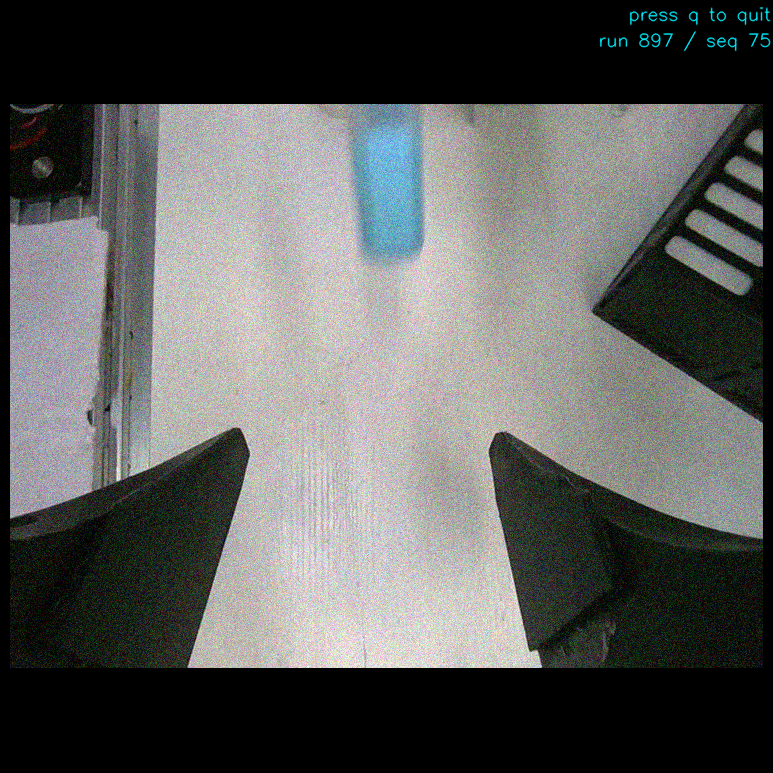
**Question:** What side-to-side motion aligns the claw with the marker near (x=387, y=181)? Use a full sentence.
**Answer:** To be in line with the marker near (x=387, y=181), the fingertips should slide 0.6 cm to the right.

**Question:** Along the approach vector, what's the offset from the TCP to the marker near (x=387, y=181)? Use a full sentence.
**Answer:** Counting only the direction the gripper points, the marker near (x=387, y=181) is ahead of the jaw tips by 6.6 cm.

